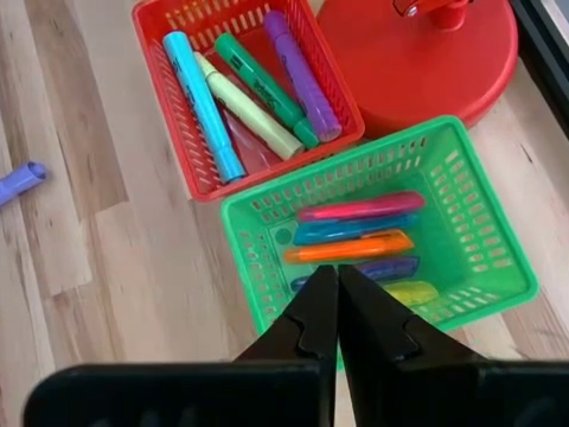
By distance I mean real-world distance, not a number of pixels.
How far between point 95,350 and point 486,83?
33.7cm

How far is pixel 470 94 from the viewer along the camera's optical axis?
0.254m

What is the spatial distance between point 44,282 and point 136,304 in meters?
0.078

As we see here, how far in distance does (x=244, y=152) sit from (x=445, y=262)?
0.164m

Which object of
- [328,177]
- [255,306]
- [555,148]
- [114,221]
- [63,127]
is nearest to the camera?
[255,306]

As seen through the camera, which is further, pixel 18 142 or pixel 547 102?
pixel 18 142

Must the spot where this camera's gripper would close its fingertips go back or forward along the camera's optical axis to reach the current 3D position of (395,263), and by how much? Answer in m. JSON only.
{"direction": "forward", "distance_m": 0.145}

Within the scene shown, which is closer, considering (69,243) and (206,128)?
(206,128)

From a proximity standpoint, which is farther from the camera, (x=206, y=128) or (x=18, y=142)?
(x=18, y=142)

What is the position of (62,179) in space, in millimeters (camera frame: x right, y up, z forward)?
(-179, 27, 317)

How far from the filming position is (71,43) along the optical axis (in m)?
0.341

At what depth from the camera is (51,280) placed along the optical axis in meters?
0.302

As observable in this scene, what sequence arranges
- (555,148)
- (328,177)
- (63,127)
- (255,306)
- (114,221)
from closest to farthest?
(255,306), (328,177), (555,148), (114,221), (63,127)

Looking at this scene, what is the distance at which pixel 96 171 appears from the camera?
314 mm

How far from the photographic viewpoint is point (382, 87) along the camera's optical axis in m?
0.264

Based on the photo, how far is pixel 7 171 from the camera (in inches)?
12.83

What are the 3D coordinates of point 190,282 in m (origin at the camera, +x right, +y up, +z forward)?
(-0.069, -0.051, 0.285)

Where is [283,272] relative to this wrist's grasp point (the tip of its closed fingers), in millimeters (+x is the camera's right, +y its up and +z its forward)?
(-16, -23, 163)

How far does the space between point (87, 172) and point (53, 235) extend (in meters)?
0.055

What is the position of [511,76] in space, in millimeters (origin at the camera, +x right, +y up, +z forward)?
(158, 95, 257)

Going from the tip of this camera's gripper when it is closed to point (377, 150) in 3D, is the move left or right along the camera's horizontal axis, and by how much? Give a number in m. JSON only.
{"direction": "right", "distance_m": 0.040}

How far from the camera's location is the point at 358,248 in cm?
25.8

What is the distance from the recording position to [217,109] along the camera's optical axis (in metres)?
0.285

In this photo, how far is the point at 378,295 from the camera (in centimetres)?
8.2

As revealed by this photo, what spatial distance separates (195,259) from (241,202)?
79mm

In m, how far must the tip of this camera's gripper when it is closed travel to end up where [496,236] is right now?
0.150

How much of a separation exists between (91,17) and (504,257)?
0.380 metres
